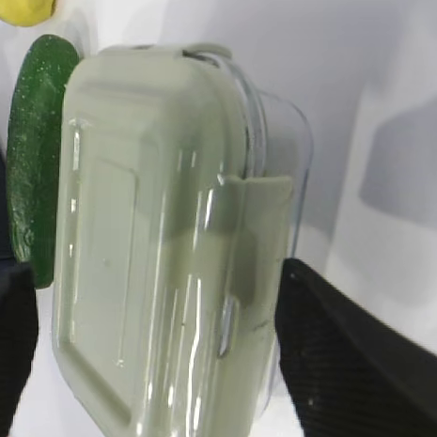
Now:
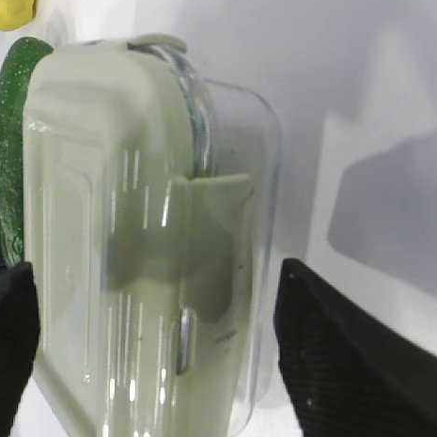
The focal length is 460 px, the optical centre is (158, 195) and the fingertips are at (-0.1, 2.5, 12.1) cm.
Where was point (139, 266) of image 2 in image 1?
[187, 256]
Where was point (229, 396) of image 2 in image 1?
[259, 381]
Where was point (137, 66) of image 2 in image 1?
[194, 72]
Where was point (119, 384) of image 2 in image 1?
[160, 368]
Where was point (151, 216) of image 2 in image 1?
[204, 211]
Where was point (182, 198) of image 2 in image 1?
[235, 196]
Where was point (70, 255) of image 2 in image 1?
[108, 244]
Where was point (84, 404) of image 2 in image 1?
[117, 388]
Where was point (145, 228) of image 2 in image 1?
[196, 222]
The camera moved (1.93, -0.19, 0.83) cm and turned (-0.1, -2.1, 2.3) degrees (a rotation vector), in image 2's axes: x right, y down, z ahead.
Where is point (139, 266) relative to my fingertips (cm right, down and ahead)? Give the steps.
Match in image 1: (187, 256)
Lens distortion: small
With the camera's turn undone = (187, 256) rotated by (0.1, 2.1, -2.3) degrees = (206, 254)
Parallax in x = 206 - 139 = 67 px
Pixels from centre = 206 - 158 = 48 px
Depth = (focal length * move right - pixels from centre * move ahead) / parallax = (460 * 1.93 - 48 * 0.83) / 67 = (887.8 - 39.84) / 67 = 847.96 / 67 = 12.7 cm
Right of the camera = (x - centre x) * depth / focal length = (139 - 158) * 12.7 / 460 = -0.5 cm
Down from the camera = (y - centre y) * depth / focal length = (266 - 195) * 12.7 / 460 = 2.0 cm
Offset = (right, down, depth) - fingertips = (-0.5, 2.0, 12.7) - (-0.1, 2.5, 12.1) = (-0.4, -0.5, 0.6) cm
Between the fingers? maybe
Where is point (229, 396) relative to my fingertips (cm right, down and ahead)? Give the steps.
Match in image 1: (259, 381)
Lens distortion: small
With the camera's turn undone = (259, 381) rotated by (0.1, 2.1, -2.3) degrees = (284, 377)
Parallax in x = 284 - 229 = 55 px
Pixels from centre = 284 - 158 = 126 px
Depth = (focal length * move right - pixels from centre * move ahead) / parallax = (460 * 1.93 - 126 * 0.83) / 55 = (887.8 - 104.58) / 55 = 783.22 / 55 = 14.2 cm
Right of the camera = (x - centre x) * depth / focal length = (229 - 158) * 14.2 / 460 = 2.2 cm
Down from the camera = (y - centre y) * depth / focal length = (396 - 195) * 14.2 / 460 = 6.2 cm
Offset = (right, down, depth) - fingertips = (2.2, 6.2, 14.2) - (-0.1, 2.5, 12.1) = (2.3, 3.7, 2.1) cm
Between the fingers? no
